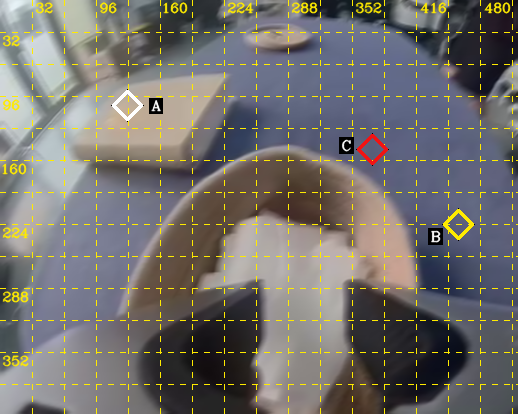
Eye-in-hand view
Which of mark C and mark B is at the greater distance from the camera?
Mark C.
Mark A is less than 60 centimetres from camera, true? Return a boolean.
True
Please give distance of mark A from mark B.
Approx. 50.1 centimetres.
